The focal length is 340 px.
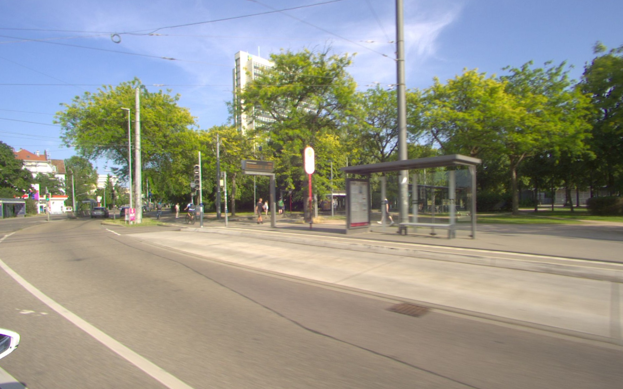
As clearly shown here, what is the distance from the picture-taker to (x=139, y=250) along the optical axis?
36.9 feet

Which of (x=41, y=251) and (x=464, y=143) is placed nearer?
(x=41, y=251)

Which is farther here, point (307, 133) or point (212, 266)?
point (307, 133)

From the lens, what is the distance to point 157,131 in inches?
1341

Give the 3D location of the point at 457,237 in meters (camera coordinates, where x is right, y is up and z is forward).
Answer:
(4.99, -1.42, 11.36)

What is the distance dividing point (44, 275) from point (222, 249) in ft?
15.0

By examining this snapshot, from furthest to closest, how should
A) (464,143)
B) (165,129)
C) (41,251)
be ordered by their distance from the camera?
(165,129) > (464,143) > (41,251)

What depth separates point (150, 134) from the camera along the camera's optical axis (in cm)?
3649

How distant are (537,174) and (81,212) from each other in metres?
63.3

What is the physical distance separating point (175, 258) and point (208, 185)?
4502 cm

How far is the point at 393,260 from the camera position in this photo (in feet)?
26.8

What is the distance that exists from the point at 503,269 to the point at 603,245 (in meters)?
4.86

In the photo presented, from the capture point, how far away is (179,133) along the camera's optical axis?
32207 mm

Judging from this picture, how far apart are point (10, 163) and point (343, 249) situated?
72121 millimetres

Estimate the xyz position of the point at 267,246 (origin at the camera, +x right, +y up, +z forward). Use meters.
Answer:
(-1.47, -1.67, 11.21)

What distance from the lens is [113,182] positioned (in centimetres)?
5093

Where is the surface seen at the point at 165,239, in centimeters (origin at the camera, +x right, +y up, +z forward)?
(-624, -184, 1440)

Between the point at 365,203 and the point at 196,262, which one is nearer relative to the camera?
the point at 196,262

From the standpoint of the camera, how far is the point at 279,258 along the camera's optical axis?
29.5ft

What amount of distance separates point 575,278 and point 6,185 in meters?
80.4

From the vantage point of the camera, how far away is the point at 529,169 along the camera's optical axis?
3848 cm

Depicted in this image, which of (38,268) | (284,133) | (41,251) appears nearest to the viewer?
(38,268)

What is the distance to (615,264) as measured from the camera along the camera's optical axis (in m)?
6.43
